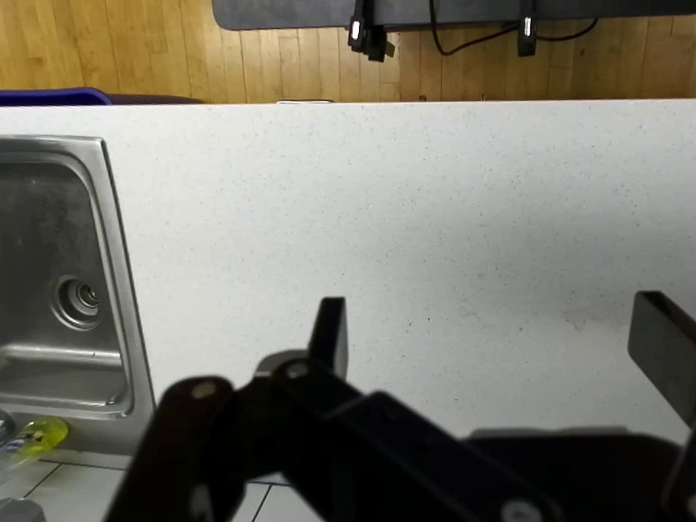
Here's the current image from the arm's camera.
1. Judging from the image, how far is the table at (472, 239) from the spot at (612, 51), in centimetres?
91 cm.
2. At what distance from the camera does the table at (472, 239) appear, in centimetres?
70 cm.
3. Along the viewing direction, how far away is the spot at (222, 245), in centimetres?
79 cm.
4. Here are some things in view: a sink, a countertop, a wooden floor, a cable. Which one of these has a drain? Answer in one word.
Sink
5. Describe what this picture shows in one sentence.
A camera looks down past dark gripper parts at a mostly bare, white speckled counter with a metal basin on the left and wooden flooring at the top.
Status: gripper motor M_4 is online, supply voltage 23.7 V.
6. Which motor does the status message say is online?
The status message says motor M_4 is online.
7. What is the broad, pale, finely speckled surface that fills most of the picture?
It is a countertop.
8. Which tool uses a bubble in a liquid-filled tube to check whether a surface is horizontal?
A spirit level
